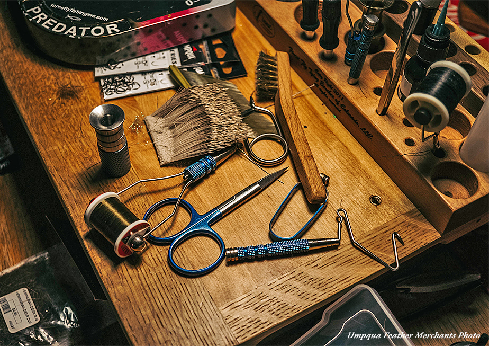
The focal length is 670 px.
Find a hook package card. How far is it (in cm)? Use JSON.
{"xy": [160, 61], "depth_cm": 55.2}
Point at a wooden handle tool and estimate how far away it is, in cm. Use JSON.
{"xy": [296, 134], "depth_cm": 48.9}
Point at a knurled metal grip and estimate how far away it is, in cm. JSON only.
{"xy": [267, 250], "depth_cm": 44.1}
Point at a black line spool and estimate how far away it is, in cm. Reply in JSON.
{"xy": [437, 96], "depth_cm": 40.6}
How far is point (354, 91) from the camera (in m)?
0.50
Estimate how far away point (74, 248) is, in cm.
53.8
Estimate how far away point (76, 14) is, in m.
0.55
